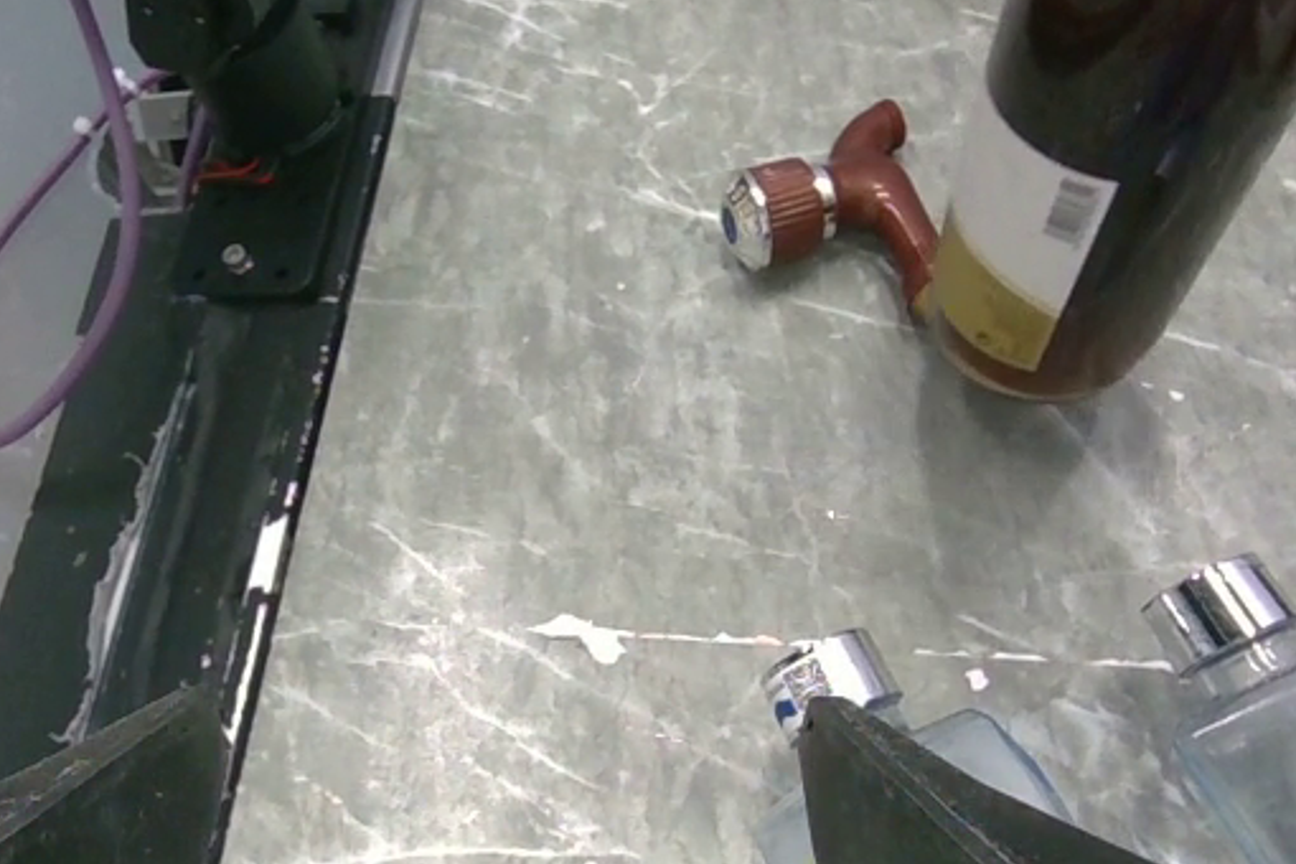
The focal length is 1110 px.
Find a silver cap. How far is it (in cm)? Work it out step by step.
Location: (1221, 613)
Endpoints: (1199, 569), (1238, 649)
Apparent size = √((1238 − 1199)² + (649 − 569)²) = 89 px
True size ≈ 2.3 cm
Depth = focal length × true size ÷ apparent size = 1110 × 2.3 ÷ 89 = 28.7 cm
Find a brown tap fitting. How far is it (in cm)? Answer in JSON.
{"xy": [794, 196], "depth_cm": 41.0}
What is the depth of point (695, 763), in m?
0.372
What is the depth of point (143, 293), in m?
0.498
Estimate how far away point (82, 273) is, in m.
0.511
